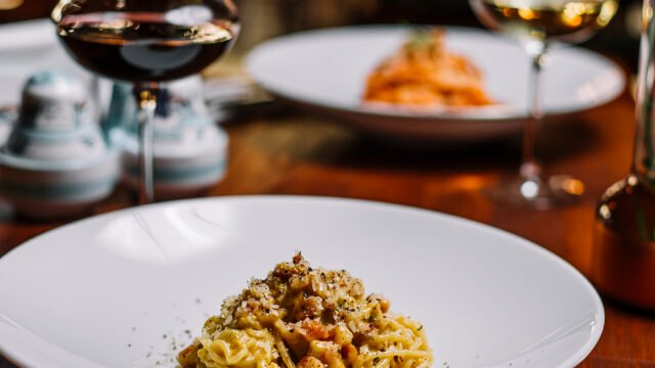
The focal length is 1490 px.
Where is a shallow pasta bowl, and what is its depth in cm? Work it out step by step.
Location: (363, 47)
Edge pixels: (250, 72), (621, 90)
Apparent size = √((621 − 250)² + (90 − 72)²) = 371 px
True size ≈ 28.8 cm
Depth = focal length × true size ÷ apparent size = 1490 × 28.8 ÷ 371 = 115.7 cm
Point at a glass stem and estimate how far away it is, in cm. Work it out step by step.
Location: (534, 116)
Edge pixels: (529, 180), (538, 42)
Apparent size = √((538 − 529)² + (180 − 42)²) = 138 px
True size ≈ 9.1 cm
Depth = focal length × true size ÷ apparent size = 1490 × 9.1 ÷ 138 = 98.3 cm
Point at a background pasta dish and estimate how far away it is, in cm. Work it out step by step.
Location: (427, 76)
Edge pixels: (369, 75), (482, 78)
Apparent size = √((482 − 369)² + (78 − 75)²) = 113 px
True size ≈ 8.2 cm
Depth = focal length × true size ÷ apparent size = 1490 × 8.2 ÷ 113 = 108.1 cm
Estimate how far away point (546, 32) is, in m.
0.951
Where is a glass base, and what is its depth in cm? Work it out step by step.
Location: (538, 191)
Edge pixels: (488, 192), (583, 190)
Apparent size = √((583 − 488)² + (192 − 190)²) = 95 px
True size ≈ 6.2 cm
Depth = focal length × true size ÷ apparent size = 1490 × 6.2 ÷ 95 = 97.2 cm
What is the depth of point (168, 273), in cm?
75.3
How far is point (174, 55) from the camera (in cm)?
81.4
